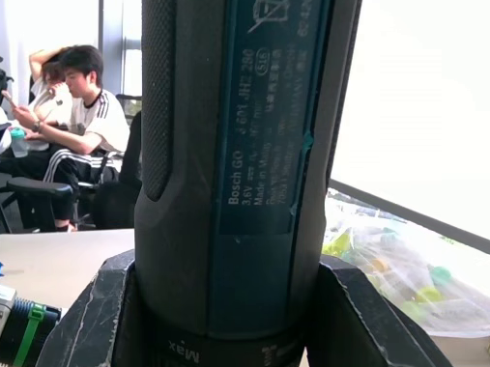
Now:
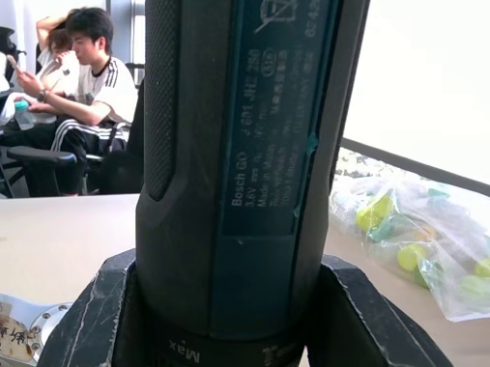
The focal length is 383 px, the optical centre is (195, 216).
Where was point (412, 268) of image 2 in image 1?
hidden
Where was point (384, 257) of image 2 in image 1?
hidden
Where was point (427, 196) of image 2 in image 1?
[382, 232]
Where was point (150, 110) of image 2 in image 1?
on the gripper
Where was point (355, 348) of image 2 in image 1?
on the gripper
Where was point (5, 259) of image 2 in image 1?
[25, 289]
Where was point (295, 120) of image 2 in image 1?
on the gripper
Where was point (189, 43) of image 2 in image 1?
on the gripper
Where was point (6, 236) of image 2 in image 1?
[23, 269]
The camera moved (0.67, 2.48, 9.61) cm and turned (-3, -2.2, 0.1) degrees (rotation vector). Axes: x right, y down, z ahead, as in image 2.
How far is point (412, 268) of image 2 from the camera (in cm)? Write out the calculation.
In image 1: hidden, so can't triangulate
Estimated depth ≈ 47.0 cm
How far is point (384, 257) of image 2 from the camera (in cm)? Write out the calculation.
In image 1: hidden, so can't triangulate
Estimated depth ≈ 50.4 cm
